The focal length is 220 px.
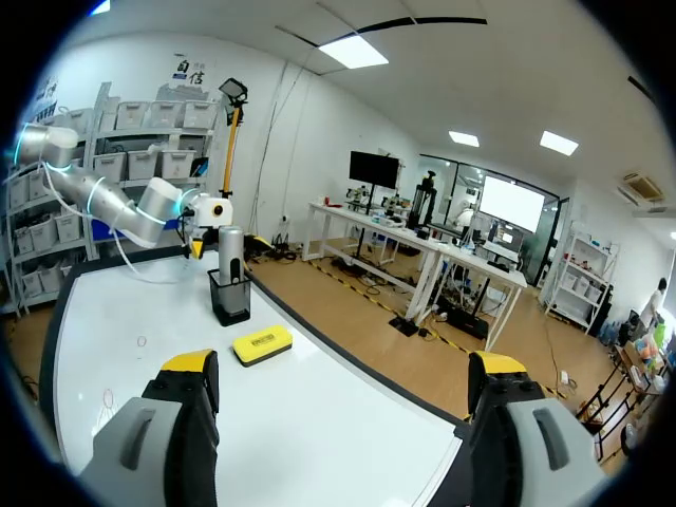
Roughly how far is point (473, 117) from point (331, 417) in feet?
12.901

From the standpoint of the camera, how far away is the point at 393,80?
2.237 m

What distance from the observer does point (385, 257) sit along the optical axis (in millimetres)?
3563

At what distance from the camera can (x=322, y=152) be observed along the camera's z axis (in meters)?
3.032

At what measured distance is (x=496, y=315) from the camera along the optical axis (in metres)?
2.199

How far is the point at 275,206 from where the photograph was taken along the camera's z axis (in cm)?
279.6

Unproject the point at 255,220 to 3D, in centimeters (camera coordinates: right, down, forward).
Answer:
(-111.7, -48.6, 263.5)

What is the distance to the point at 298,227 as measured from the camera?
10.593ft

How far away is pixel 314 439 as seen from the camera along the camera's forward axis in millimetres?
225

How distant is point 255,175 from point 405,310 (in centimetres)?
228.1

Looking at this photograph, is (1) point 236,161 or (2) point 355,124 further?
(2) point 355,124

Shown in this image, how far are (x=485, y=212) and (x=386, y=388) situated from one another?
1.972m

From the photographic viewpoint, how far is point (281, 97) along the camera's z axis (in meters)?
2.170

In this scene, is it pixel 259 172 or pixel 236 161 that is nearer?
pixel 236 161

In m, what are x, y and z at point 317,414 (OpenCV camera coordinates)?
(-0.038, 0.229, 0.268)

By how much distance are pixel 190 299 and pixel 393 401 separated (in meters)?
0.492

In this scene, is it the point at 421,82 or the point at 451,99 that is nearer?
the point at 421,82

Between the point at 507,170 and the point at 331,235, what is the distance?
4.628m

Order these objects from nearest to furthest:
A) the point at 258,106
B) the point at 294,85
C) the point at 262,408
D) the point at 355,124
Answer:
the point at 262,408 < the point at 258,106 < the point at 294,85 < the point at 355,124

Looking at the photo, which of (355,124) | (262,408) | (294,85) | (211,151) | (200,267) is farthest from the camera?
(355,124)

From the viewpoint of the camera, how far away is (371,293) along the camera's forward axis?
2.376m

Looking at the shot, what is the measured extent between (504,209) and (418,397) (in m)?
1.943

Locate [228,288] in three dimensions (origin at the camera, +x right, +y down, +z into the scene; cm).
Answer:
(-21.8, 5.7, 38.0)
